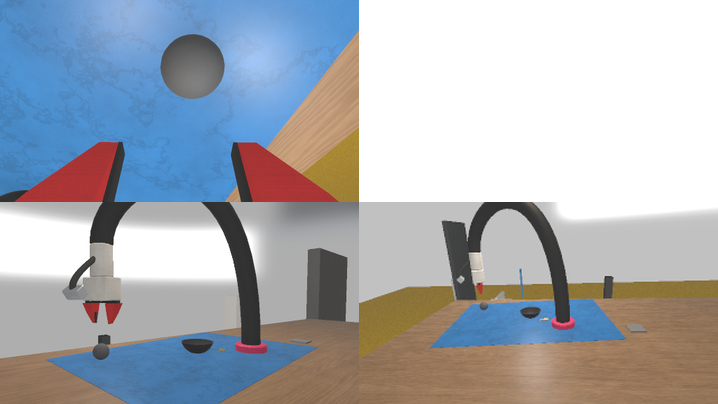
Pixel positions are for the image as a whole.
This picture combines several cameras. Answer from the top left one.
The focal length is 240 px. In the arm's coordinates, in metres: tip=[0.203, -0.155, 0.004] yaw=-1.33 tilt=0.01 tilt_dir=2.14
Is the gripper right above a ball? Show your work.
Ball: pixel (192, 66)
Where the gripper would land: (179, 76)
Gap right in the picture ~ 0.008 m
Gap up in the picture ~ 0.006 m
Picture right, in the arm's axes = (cos(yaw), sin(yaw)) = (cos(-1.33), sin(-1.33)) = (0.238, -0.971)
Picture up, in the arm's axes = (-sin(yaw), cos(yaw)) = (0.971, 0.238)
Move = gap right * picture right + gap up * picture up = 0.008 * (0.238, -0.971) + 0.006 * (0.971, 0.238) = (0.008, -0.006) m
Target = tip + move = (0.203, -0.155) + (0.008, -0.006) = (0.211, -0.161) m
Distance to move = sqrt(0.008**2 + (-0.006)**2) = 0.010 m
Lined up (within 0.02 m)? 0.010 < 0.02, so yes
